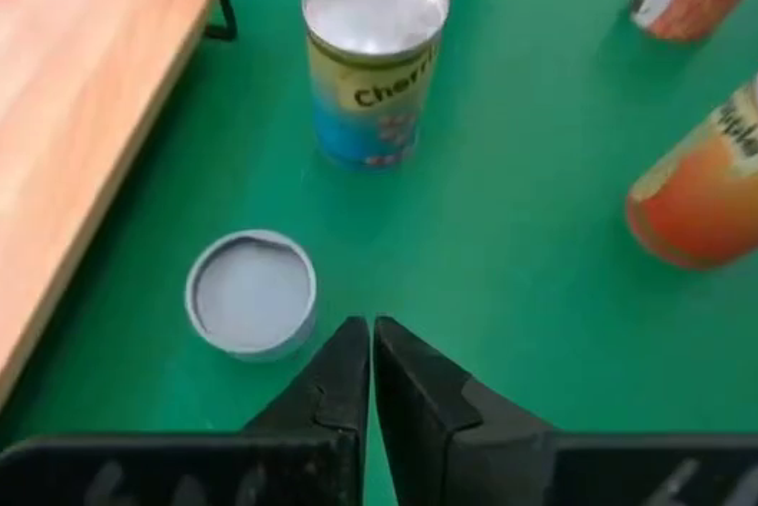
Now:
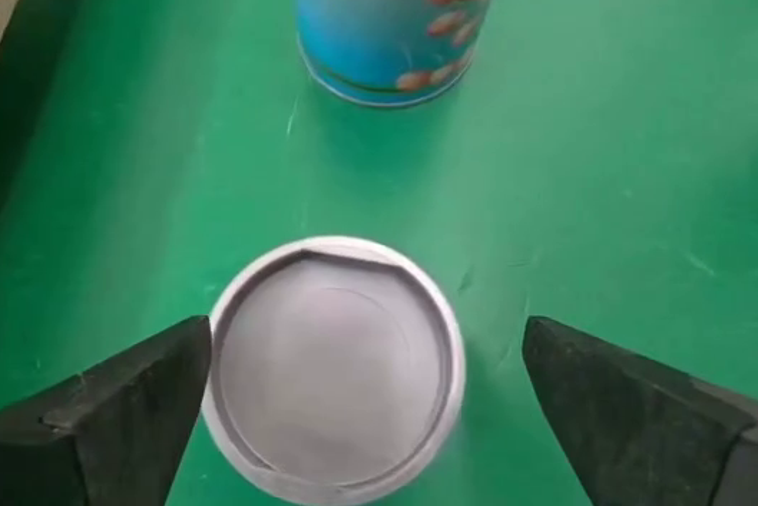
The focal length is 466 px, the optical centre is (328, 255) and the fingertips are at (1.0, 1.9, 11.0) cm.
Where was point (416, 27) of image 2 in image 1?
[372, 135]
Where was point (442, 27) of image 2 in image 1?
[388, 137]
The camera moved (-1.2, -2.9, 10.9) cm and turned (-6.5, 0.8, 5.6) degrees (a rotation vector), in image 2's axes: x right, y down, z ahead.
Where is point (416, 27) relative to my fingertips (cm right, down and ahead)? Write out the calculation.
Match in image 1: (372, 135)
Lens distortion: small
With the camera's turn undone = (372, 135) rotated by (6.5, -0.8, -5.6) degrees = (352, 73)
Parallax in x = 352 - 416 = -64 px
Pixels from centre = 352 - 328 = 24 px
Depth = (focal length * move right - pixels from centre * move ahead) / parallax = (466 * (-1.2) - 24 * 10.9) / (-64) = (-559.2 - 261.6) / (-64) = -820.8 / (-64) = 12.8 cm
Right of the camera = (x - centre x) * depth / focal length = (416 - 328) * 12.8 / 466 = 2.4 cm
Down from the camera = (y - centre y) * depth / focal length = (27 - 255) * 12.8 / 466 = -6.3 cm
Offset = (right, down, depth) - fingertips = (2.4, -6.3, 12.8) - (1.0, 1.9, 11.0) = (1.4, -8.2, 1.8) cm
Would closing now pinch that exact spot? no
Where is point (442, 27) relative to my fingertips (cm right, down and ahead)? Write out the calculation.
Match in image 1: (388, 137)
Lens distortion: small
With the camera's turn undone = (388, 137) rotated by (6.5, -0.8, -5.6) degrees = (369, 74)
Parallax in x = 369 - 442 = -73 px
Pixels from centre = 369 - 328 = 41 px
Depth = (focal length * move right - pixels from centre * move ahead) / parallax = (466 * (-1.2) - 41 * 10.9) / (-73) = (-559.2 - 446.9) / (-73) = -1006.1 / (-73) = 13.8 cm
Right of the camera = (x - centre x) * depth / focal length = (442 - 328) * 13.8 / 466 = 3.4 cm
Down from the camera = (y - centre y) * depth / focal length = (27 - 255) * 13.8 / 466 = -6.8 cm
Offset = (right, down, depth) - fingertips = (3.4, -6.8, 13.8) - (1.0, 1.9, 11.0) = (2.4, -8.7, 2.8) cm
Would closing now pinch that exact spot? no
